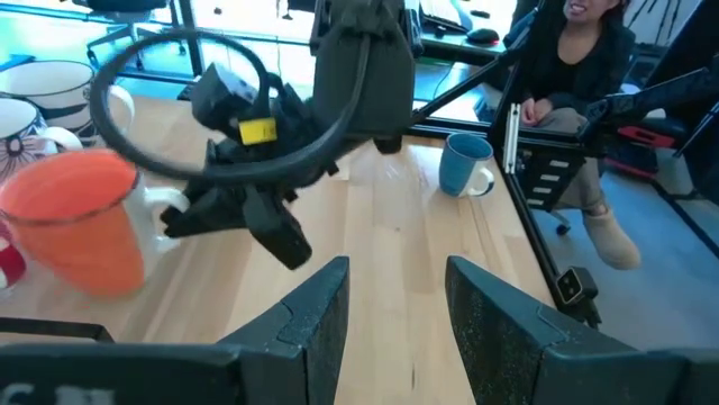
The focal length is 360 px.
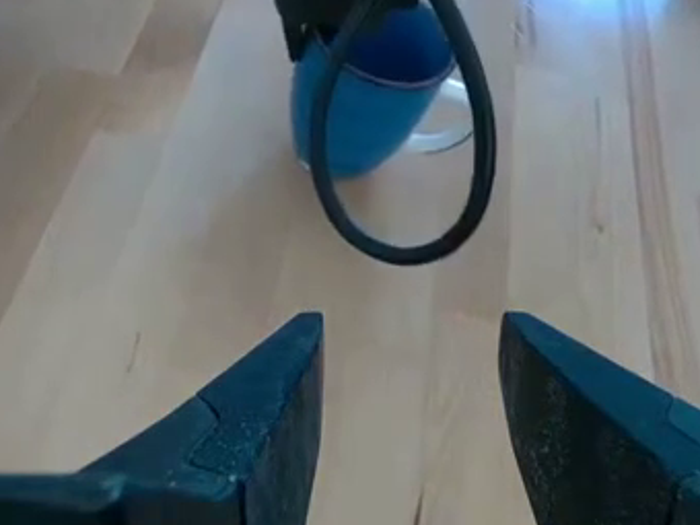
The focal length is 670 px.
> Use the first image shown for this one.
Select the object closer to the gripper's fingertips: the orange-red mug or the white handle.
orange-red mug
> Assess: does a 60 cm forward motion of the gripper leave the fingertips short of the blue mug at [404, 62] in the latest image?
no
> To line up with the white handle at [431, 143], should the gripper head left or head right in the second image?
right
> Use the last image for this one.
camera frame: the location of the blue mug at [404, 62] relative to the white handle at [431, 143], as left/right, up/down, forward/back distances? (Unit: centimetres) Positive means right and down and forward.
(-2.6, -3.7, -8.5)
